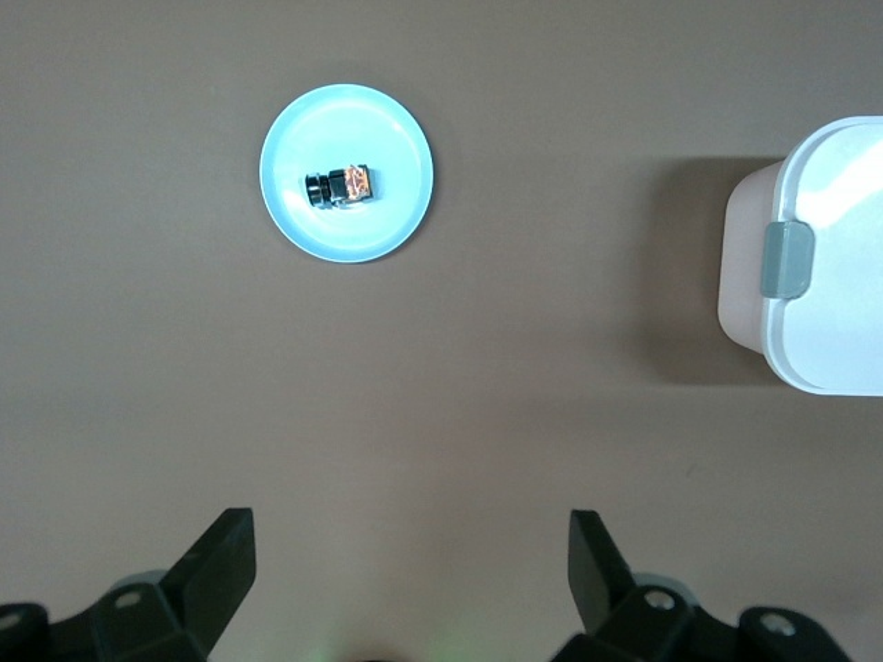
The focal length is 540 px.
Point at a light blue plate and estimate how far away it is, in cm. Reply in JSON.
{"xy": [335, 127], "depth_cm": 57.3}
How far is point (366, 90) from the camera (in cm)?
55.9
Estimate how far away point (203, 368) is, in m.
0.621
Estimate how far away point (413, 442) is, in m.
0.636
